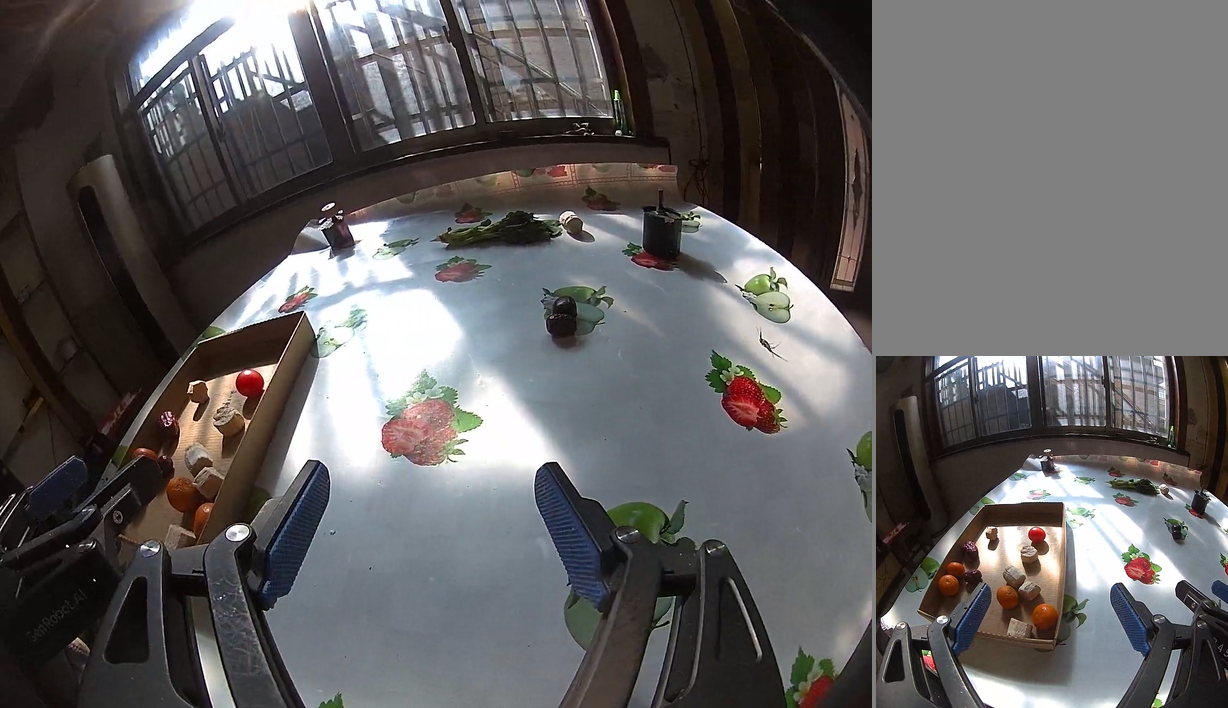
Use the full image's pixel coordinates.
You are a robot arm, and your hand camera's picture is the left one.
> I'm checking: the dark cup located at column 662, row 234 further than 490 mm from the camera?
no
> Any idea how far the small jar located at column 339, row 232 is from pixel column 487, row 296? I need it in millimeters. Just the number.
459
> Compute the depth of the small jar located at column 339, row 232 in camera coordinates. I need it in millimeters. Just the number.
659
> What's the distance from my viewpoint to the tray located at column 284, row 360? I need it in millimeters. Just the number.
303
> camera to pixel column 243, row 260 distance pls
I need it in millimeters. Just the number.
1506
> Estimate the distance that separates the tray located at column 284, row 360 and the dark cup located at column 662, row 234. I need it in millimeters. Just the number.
474
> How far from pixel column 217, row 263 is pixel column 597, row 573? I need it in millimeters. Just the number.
2030
